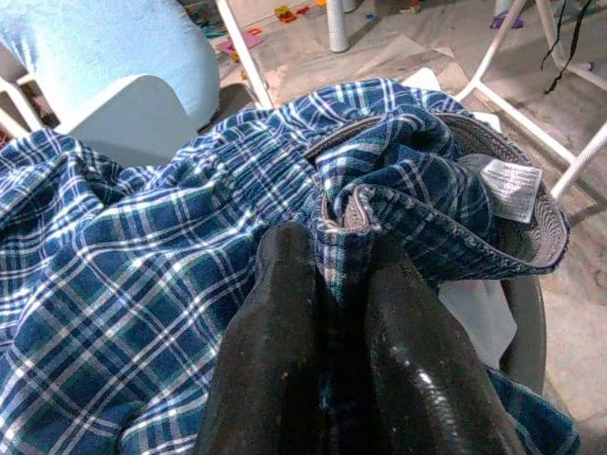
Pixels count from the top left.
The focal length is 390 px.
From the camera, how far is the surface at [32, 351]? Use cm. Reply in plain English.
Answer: Its depth is about 9.9 cm.
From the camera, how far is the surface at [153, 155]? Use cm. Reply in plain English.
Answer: Its depth is about 39.0 cm.
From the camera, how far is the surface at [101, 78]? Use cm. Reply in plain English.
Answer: Its depth is about 64.8 cm.
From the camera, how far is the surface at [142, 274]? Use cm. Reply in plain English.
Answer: Its depth is about 10.6 cm.
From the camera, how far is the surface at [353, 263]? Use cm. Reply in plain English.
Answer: Its depth is about 7.0 cm.
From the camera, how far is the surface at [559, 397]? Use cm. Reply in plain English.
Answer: Its depth is about 67.6 cm.
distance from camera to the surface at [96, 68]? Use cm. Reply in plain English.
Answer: It's roughly 64.3 cm from the lens.
